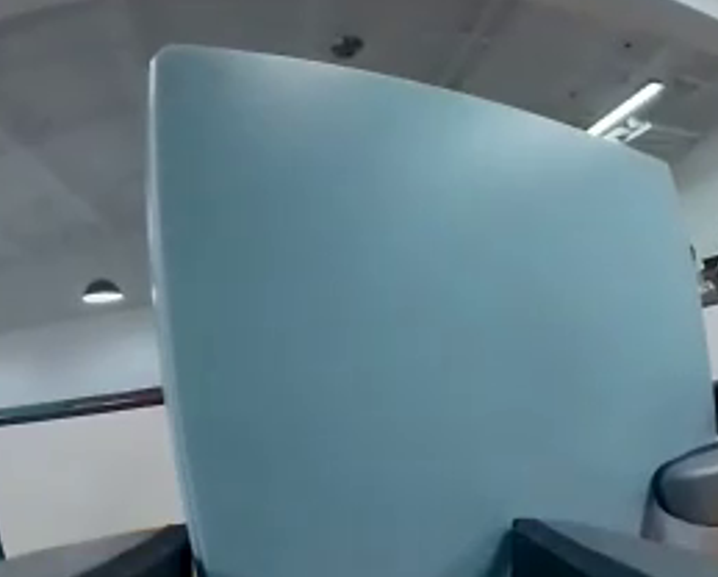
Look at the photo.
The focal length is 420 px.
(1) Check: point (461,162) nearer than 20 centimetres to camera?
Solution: yes
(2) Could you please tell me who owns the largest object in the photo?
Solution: I'm sorry, but the photo doesn't show who owns it.
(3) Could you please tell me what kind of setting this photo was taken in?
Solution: It appears to be an indoor room with a grey ceiling, ceiling lights and pale walls.
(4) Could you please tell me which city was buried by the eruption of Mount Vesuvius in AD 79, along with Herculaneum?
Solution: The Roman city of Pompeii was buried in that eruption.
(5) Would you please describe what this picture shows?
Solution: A large, flat, light blue panel-like object with rounded corners fills most of the view, seen from below, with dark and grey gripper parts along the bottom edge.
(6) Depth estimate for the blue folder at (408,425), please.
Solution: 8 centimetres
